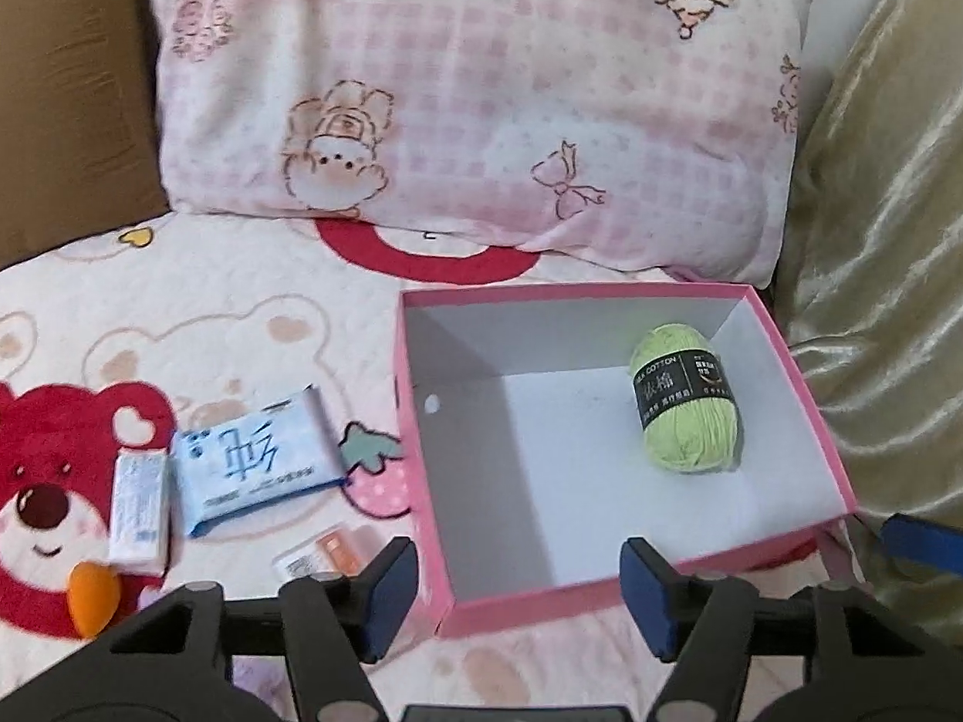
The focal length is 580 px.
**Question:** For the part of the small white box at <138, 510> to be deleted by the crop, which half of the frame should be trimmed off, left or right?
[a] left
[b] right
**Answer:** a

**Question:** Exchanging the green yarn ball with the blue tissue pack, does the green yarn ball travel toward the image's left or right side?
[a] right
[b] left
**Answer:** b

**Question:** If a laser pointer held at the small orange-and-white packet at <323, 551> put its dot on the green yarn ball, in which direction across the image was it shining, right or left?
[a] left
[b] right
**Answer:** b

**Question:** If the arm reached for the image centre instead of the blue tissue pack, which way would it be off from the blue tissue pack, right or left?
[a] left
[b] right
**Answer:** b

